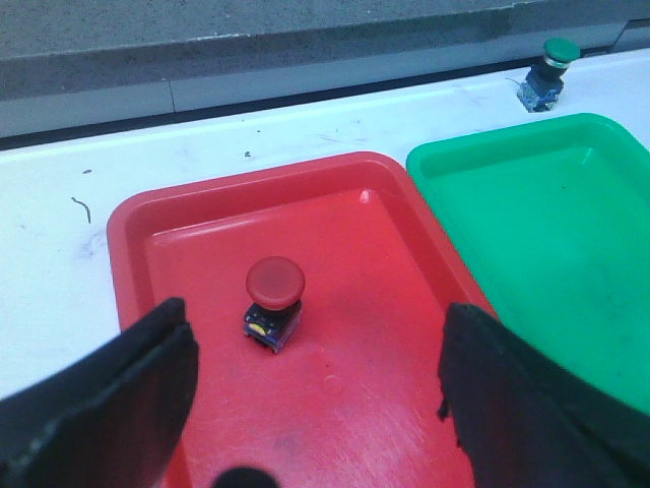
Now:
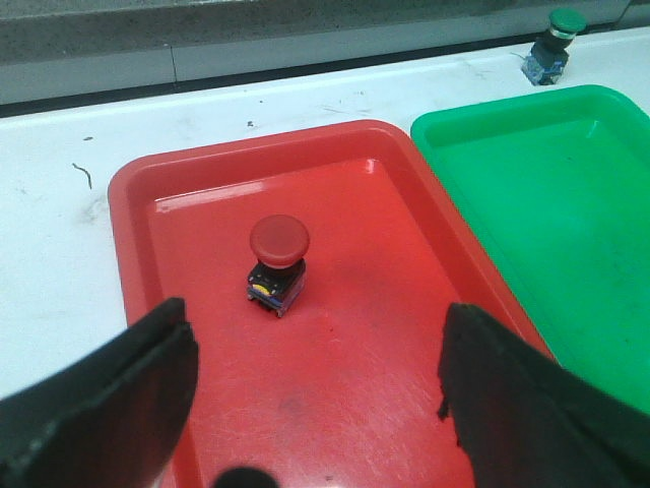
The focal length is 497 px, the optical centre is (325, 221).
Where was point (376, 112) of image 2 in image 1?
[372, 141]
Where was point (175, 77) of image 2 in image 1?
[173, 108]
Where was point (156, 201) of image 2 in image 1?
[155, 236]
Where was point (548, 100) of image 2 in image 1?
[543, 129]
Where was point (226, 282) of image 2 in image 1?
[223, 317]
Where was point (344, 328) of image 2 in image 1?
[340, 365]
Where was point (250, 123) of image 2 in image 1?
[247, 154]
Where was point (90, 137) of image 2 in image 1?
[90, 170]
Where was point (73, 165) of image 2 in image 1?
[72, 199]
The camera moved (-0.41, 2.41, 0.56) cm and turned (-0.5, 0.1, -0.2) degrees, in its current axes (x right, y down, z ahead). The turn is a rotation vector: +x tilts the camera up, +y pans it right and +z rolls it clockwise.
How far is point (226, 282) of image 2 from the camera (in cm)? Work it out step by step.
Same point in image 1: (223, 317)
Lens distortion: small
Corrected for the turn = (223, 317) rotated by (0.5, -0.1, 0.2) degrees = (222, 312)
Disparity in y = 312 - 282 = 30 px
Pixels from centre = 312 - 221 = 91 px
Depth = (focal length · move down - pixels from centre · move ahead) / disparity = (497 · 2.41 - 91 · 0.56) / 30 = (1197.77 - 50.96) / 30 = 1146.81 / 30 = 38.2 cm
